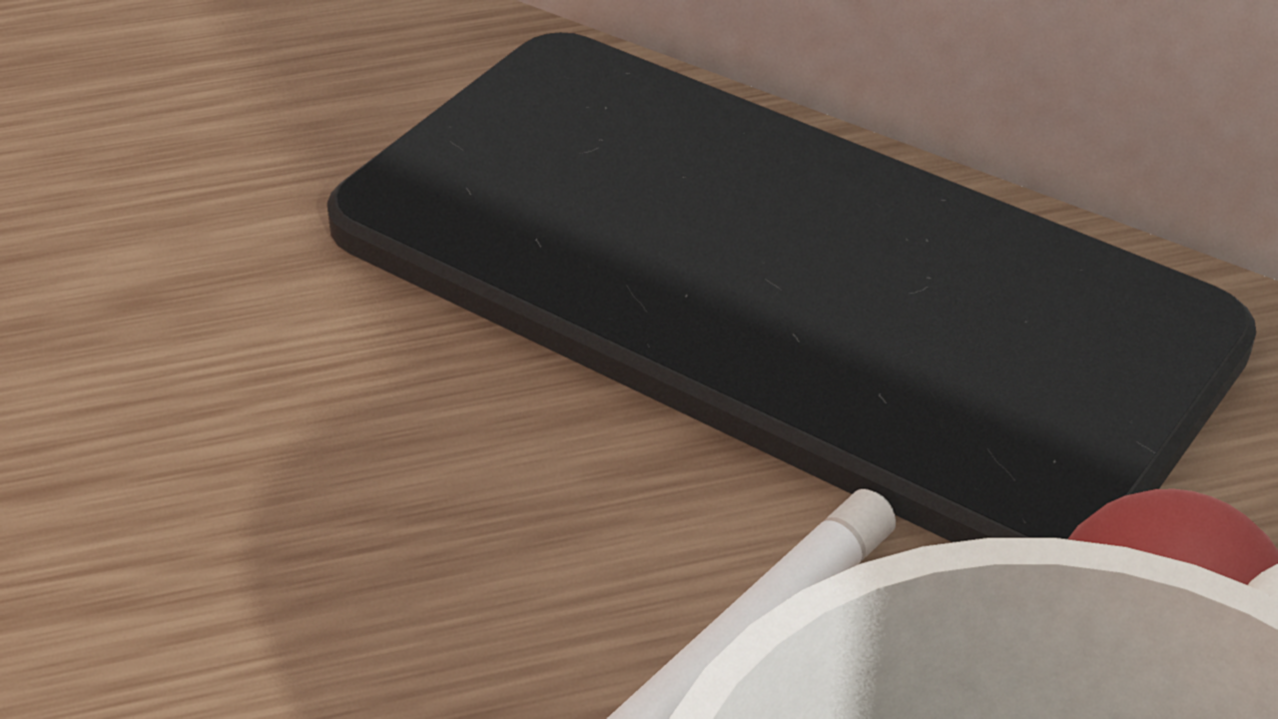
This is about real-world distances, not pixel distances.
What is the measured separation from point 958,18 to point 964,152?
2.9cm

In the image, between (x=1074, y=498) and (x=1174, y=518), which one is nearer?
(x=1174, y=518)

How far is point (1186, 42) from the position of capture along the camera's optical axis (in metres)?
0.36

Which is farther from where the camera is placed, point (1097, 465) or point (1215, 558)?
point (1097, 465)

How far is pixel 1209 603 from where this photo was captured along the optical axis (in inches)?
6.89

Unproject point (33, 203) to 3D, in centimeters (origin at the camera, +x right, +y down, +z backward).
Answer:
(-11.4, -2.9, -39.0)

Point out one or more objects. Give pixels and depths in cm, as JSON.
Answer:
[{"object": "phone", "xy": [801, 291], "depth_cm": 35.9}]

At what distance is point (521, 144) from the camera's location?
39.0 cm

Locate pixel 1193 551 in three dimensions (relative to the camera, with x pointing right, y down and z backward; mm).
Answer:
(75, 26, -280)

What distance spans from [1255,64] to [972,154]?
0.06 meters

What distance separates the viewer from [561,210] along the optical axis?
37.5cm

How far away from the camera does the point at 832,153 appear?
38.8 cm

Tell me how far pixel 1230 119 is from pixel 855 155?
6.8cm

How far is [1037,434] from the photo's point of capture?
1.092ft

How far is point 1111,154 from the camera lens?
0.38 meters

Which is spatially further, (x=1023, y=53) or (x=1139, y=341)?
(x=1023, y=53)

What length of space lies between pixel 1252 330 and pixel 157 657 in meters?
0.19

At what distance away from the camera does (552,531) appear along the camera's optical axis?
12.92 inches
